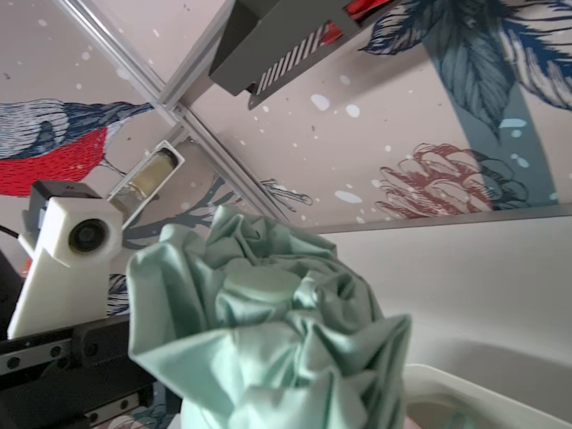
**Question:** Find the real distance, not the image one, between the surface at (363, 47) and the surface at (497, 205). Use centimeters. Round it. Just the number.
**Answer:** 30

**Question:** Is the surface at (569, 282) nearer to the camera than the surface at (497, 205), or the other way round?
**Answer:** surface at (569, 282)

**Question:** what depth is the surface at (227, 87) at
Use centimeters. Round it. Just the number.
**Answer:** 43

